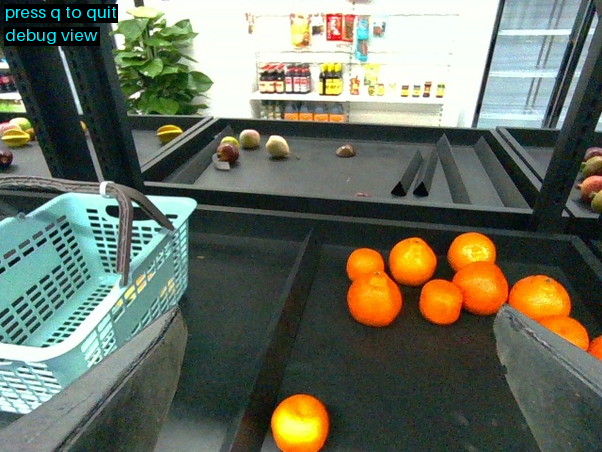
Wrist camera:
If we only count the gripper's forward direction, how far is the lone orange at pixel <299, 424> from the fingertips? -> 8 in
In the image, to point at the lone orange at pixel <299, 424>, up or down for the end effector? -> down
